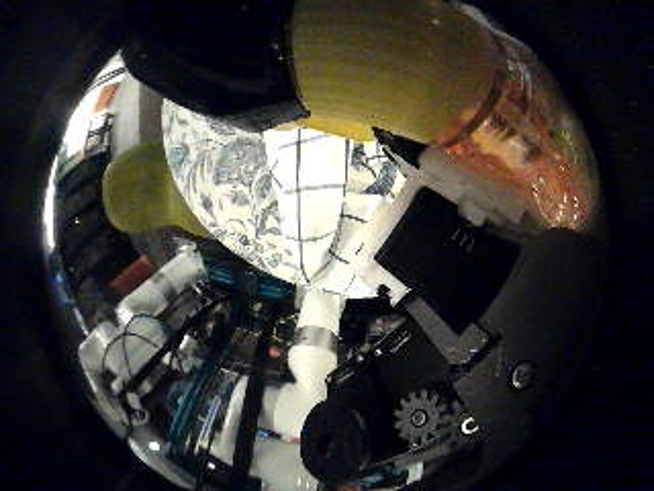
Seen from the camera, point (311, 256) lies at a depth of 0.188 meters.
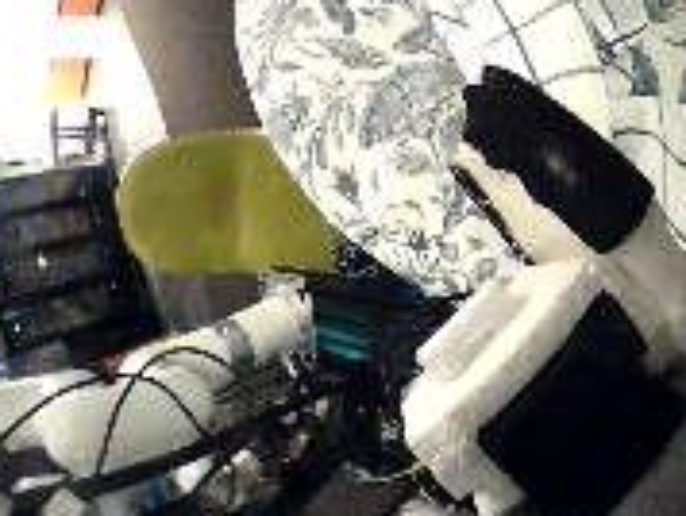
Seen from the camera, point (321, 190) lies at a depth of 0.379 meters.
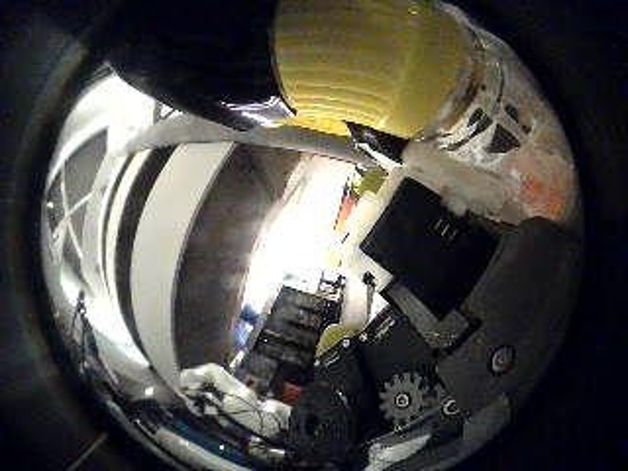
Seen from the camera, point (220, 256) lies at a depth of 1.961 meters.
